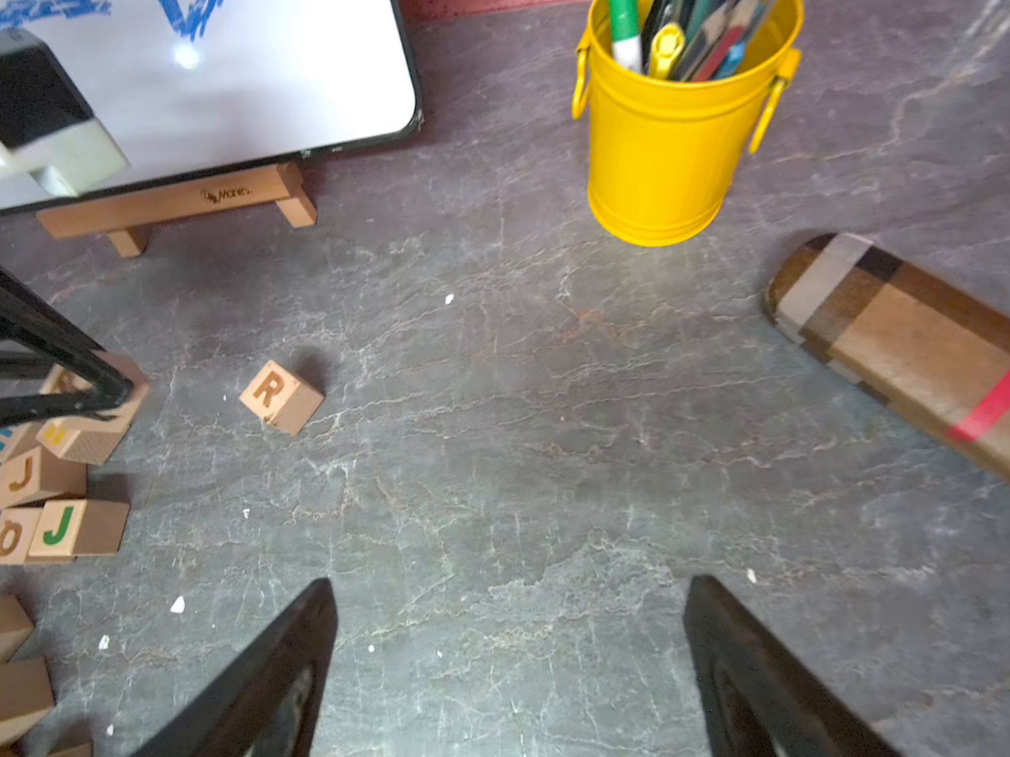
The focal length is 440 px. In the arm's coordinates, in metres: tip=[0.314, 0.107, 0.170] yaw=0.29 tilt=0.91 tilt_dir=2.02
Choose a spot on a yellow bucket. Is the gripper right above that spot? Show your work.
Yellow bucket: pixel (672, 133)
Spot straight below the gripper: (562, 587)
Offset right in the picture ~ 0.070 m
Offset up in the picture ~ 0.192 m
Picture right, in the arm's axes = (cos(yaw), sin(yaw)) = (cos(0.29), sin(0.29)) = (0.958, 0.286)
Picture up, in the arm's axes = (-sin(yaw), cos(yaw)) = (-0.286, 0.958)
Move = offset right * picture right + offset up * picture up = 0.070 * (0.958, 0.286) + 0.192 * (-0.286, 0.958) = (0.012, 0.204) m
Target = tip + move = (0.314, 0.107) + (0.012, 0.204) = (0.326, 0.311) m
Distance to move = sqrt(0.012**2 + 0.204**2) = 0.204 m
Lined up (within 0.02 m)? 0.204 >= 0.02, so no
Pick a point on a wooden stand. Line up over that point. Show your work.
Wooden stand: pixel (119, 214)
Spot straight below the gripper: (562, 587)
Offset right in the picture ~ -0.303 m
Offset up in the picture ~ 0.222 m
Picture right, in the arm's axes = (cos(yaw), sin(yaw)) = (cos(0.29), sin(0.29)) = (0.958, 0.286)
Picture up, in the arm's axes = (-sin(yaw), cos(yaw)) = (-0.286, 0.958)
Move = offset right * picture right + offset up * picture up = -0.303 * (0.958, 0.286) + 0.222 * (-0.286, 0.958) = (-0.354, 0.126) m
Target = tip + move = (0.314, 0.107) + (-0.354, 0.126) = (-0.040, 0.233) m
Distance to move = sqrt((-0.354)**2 + 0.126**2) = 0.376 m
Lined up already (within 0.02 m)? 0.376 >= 0.02, so no
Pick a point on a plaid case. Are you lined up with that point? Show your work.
Plaid case: pixel (959, 370)
Spot straight below the gripper: (562, 587)
Offset right in the picture ~ 0.194 m
Offset up in the picture ~ 0.090 m
Picture right, in the arm's axes = (cos(yaw), sin(yaw)) = (cos(0.29), sin(0.29)) = (0.958, 0.286)
Picture up, in the arm's axes = (-sin(yaw), cos(yaw)) = (-0.286, 0.958)
Move = offset right * picture right + offset up * picture up = 0.194 * (0.958, 0.286) + 0.090 * (-0.286, 0.958) = (0.160, 0.142) m
Target = tip + move = (0.314, 0.107) + (0.160, 0.142) = (0.474, 0.249) m
Distance to move = sqrt(0.160**2 + 0.142**2) = 0.214 m
Lined up (within 0.02 m)? 0.214 >= 0.02, so no
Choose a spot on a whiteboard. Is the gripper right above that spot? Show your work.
Whiteboard: pixel (224, 70)
Spot straight below the gripper: (562, 587)
Offset right in the picture ~ -0.192 m
Offset up in the picture ~ 0.272 m
Picture right, in the arm's axes = (cos(yaw), sin(yaw)) = (cos(0.29), sin(0.29)) = (0.958, 0.286)
Picture up, in the arm's axes = (-sin(yaw), cos(yaw)) = (-0.286, 0.958)
Move = offset right * picture right + offset up * picture up = -0.192 * (0.958, 0.286) + 0.272 * (-0.286, 0.958) = (-0.262, 0.206) m
Target = tip + move = (0.314, 0.107) + (-0.262, 0.206) = (0.052, 0.313) m
Distance to move = sqrt((-0.262)**2 + 0.206**2) = 0.333 m
Lined up (within 0.02 m)? 0.333 >= 0.02, so no
